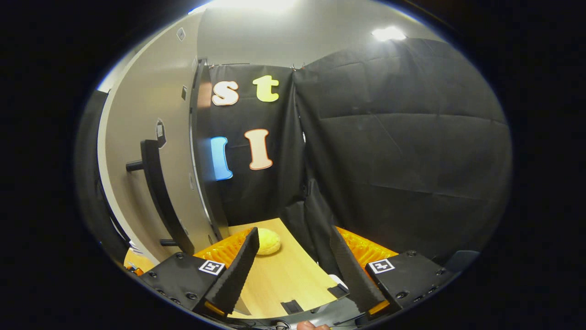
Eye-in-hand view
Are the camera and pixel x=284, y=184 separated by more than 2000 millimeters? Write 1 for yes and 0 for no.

0

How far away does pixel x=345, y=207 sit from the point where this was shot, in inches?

About 33.2 inches

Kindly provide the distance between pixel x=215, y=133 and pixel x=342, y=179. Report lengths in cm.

About 85.9 centimeters

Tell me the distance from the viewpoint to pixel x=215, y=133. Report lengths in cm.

About 83.2 centimeters

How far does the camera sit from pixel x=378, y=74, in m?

About 0.513 meters

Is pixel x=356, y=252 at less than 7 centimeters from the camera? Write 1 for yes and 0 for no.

0

